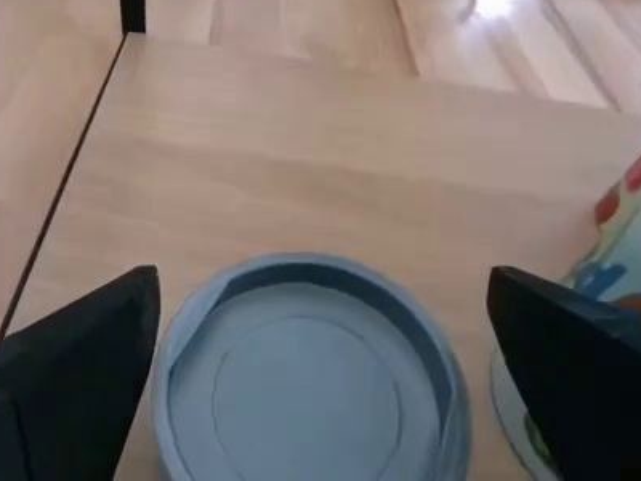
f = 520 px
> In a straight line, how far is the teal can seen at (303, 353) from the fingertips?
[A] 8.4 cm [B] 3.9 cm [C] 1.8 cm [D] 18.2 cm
[C] 1.8 cm
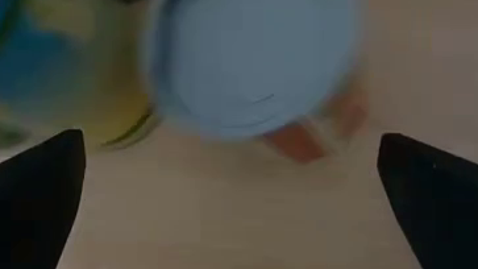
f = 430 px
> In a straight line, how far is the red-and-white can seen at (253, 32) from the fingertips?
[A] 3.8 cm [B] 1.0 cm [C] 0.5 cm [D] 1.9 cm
[A] 3.8 cm
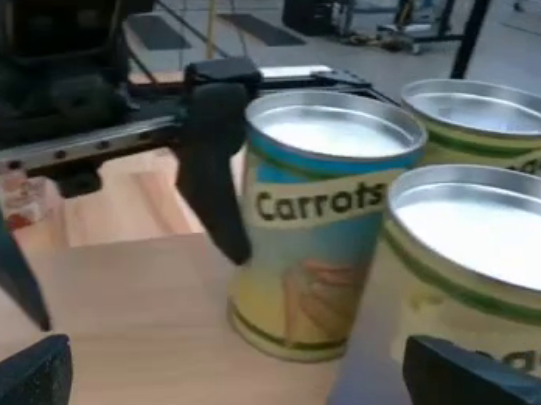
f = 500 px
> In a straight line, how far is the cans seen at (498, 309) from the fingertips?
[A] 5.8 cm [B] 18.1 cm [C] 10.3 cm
[A] 5.8 cm
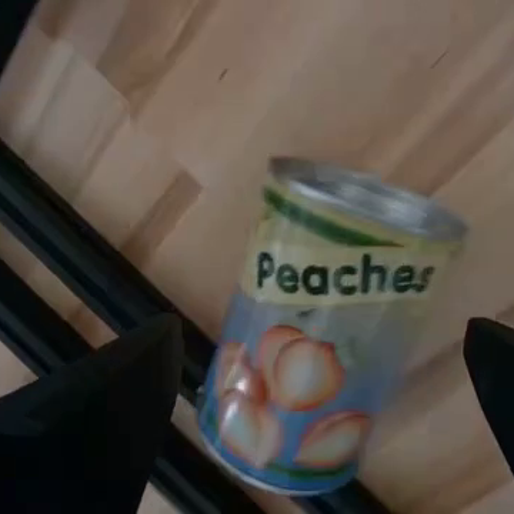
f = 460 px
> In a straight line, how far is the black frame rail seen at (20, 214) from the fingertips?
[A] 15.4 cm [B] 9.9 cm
[A] 15.4 cm
